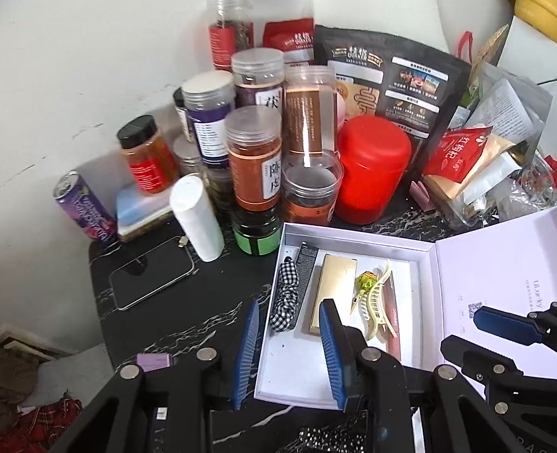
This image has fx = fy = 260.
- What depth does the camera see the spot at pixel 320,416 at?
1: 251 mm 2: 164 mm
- 1
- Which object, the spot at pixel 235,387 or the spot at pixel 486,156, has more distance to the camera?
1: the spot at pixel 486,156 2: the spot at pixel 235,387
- 1
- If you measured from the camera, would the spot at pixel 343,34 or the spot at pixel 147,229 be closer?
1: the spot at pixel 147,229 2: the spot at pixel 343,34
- 2
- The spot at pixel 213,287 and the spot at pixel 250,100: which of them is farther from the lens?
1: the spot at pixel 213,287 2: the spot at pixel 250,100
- 1
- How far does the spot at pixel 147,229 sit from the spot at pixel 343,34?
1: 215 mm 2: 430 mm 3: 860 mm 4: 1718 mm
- 2
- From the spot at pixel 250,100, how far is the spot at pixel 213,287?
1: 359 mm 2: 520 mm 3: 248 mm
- 3
